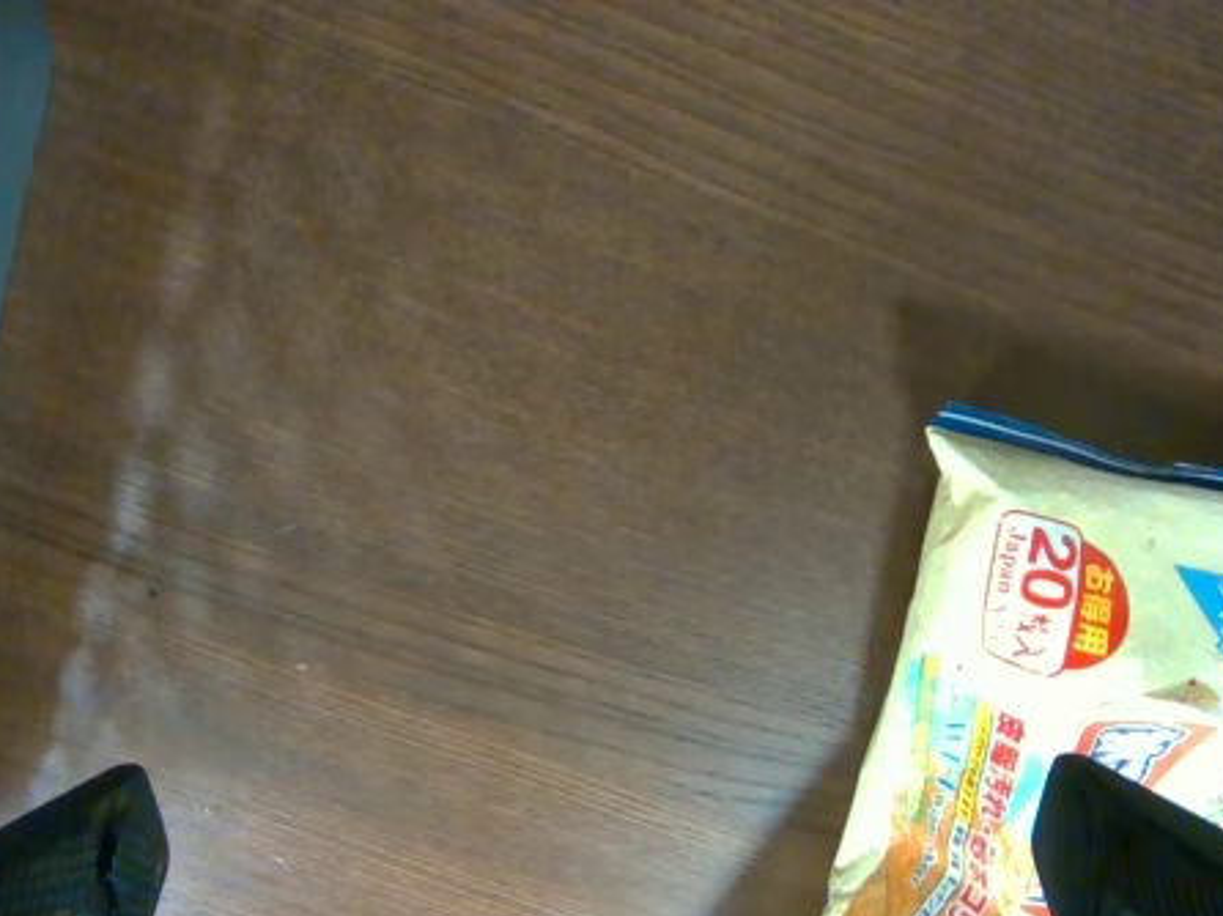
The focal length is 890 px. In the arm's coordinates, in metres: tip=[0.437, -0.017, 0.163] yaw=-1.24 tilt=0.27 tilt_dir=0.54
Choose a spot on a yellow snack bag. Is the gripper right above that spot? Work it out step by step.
Yellow snack bag: pixel (1161, 612)
Spot straight below the gripper: (636, 500)
Error right in the picture ~ 0.129 m
Error up in the picture ~ -0.017 m
Picture right, in the arm's axes = (cos(yaw), sin(yaw)) = (cos(-1.24), sin(-1.24)) = (0.325, -0.946)
Picture up, in the arm's axes = (-sin(yaw), cos(yaw)) = (0.946, 0.325)
Move = error right * picture right + error up * picture up = 0.129 * (0.325, -0.946) + (-0.017) * (0.946, 0.325) = (0.026, -0.128) m
Target = tip + move = (0.437, -0.017) + (0.026, -0.128) = (0.463, -0.145) m
Length of the move = sqrt(0.026**2 + (-0.128)**2) = 0.131 m
Lined up (within 0.02 m)? 0.131 >= 0.02, so no
